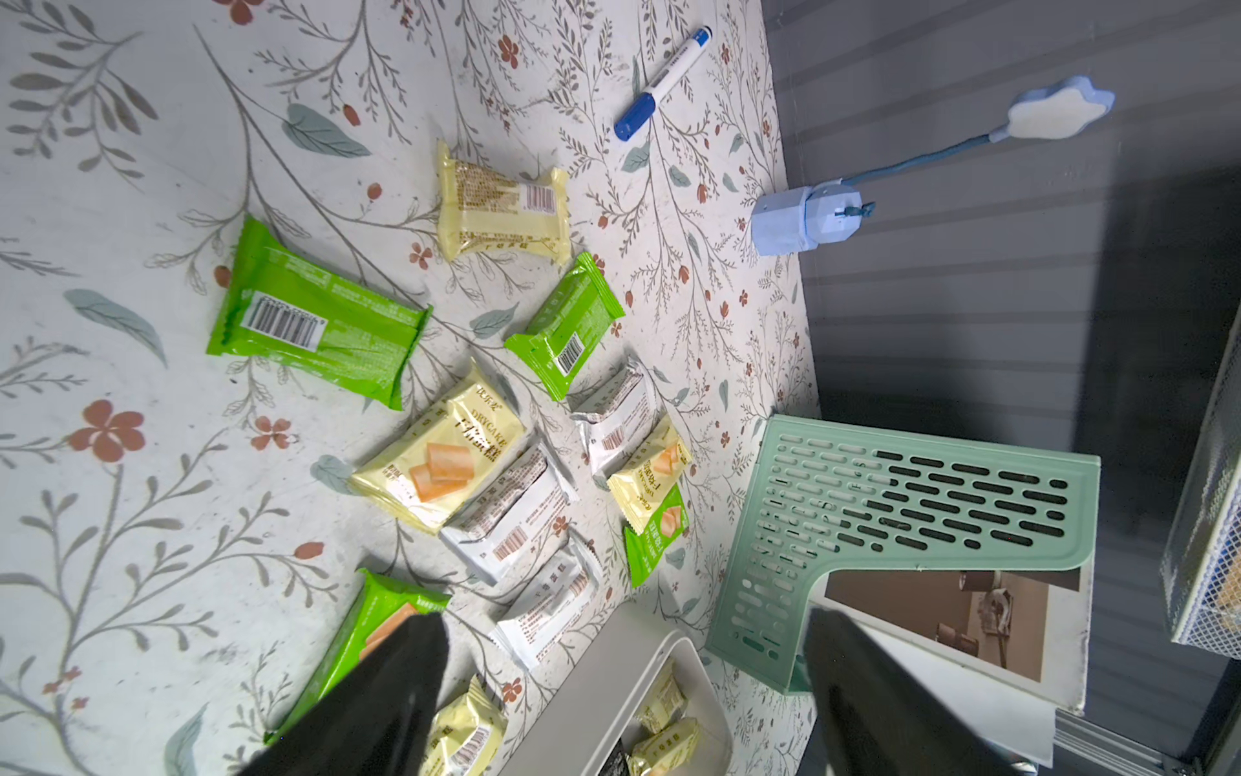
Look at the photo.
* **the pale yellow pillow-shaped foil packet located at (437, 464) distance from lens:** 22.6 cm
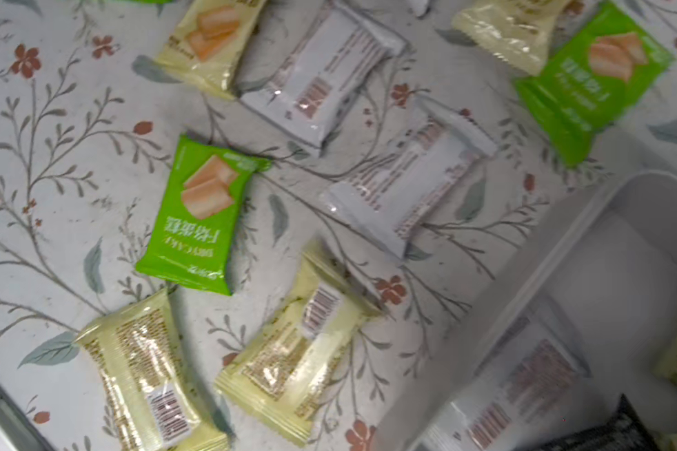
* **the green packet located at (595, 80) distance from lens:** 25.1 cm
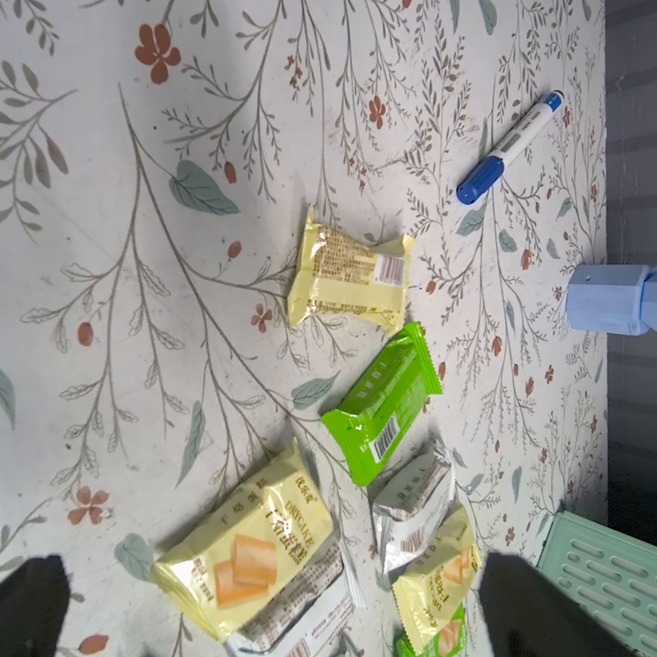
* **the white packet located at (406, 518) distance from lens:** 25.7 cm
